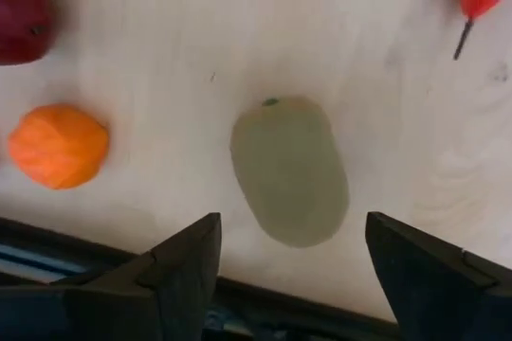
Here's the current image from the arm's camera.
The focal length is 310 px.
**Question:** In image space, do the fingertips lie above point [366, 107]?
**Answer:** No.

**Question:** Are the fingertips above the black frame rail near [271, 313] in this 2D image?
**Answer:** Yes.

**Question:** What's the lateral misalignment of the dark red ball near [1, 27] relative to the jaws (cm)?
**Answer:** Something like 11 cm to the left.

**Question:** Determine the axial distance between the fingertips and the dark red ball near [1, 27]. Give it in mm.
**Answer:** Roughly 30 mm.

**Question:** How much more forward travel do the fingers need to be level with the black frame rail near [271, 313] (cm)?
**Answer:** 6 cm ahead.

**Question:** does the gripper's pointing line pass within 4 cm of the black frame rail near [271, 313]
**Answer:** no

